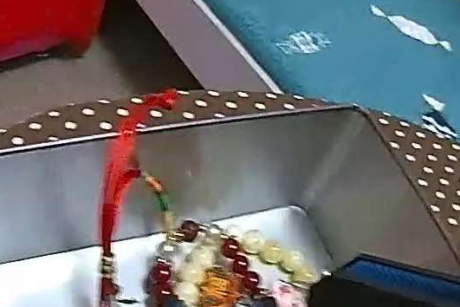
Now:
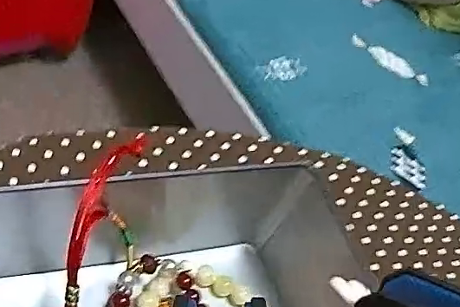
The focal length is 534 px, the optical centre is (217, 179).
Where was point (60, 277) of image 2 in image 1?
[92, 252]
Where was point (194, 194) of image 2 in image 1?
[233, 154]
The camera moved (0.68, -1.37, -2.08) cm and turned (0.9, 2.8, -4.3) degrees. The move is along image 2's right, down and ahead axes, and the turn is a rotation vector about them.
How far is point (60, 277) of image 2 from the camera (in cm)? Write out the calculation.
Same point in image 1: (92, 252)
Lens distortion: too large to triangulate
Depth ≈ 21.8 cm
